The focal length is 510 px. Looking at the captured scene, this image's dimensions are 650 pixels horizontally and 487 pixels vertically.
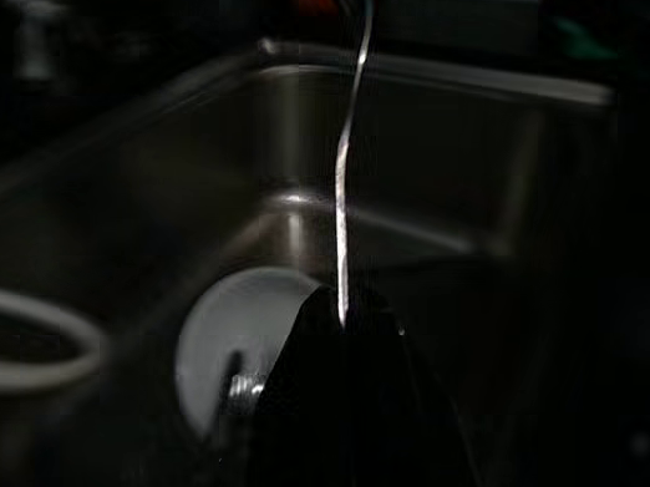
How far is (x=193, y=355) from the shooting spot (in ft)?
1.381

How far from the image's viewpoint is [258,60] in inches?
22.03

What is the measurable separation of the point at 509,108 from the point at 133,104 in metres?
0.353

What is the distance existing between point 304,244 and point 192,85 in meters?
0.213

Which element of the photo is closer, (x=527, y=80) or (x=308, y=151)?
(x=527, y=80)

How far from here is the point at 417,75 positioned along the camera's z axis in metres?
0.528

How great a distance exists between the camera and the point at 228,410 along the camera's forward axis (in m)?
0.406

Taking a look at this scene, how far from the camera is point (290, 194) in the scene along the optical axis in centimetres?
62.1

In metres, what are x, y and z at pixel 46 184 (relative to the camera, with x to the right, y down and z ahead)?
(-0.208, -0.044, 0.370)

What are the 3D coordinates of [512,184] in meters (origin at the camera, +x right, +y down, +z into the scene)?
(0.192, -0.060, 0.528)

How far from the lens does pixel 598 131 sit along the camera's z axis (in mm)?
461

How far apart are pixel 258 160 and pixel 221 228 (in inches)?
3.68

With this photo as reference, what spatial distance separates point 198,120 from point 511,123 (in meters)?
0.307

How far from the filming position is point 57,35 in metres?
0.376

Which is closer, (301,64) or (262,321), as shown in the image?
(262,321)

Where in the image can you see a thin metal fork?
(341, 198)

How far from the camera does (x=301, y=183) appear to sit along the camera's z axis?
24.35 inches
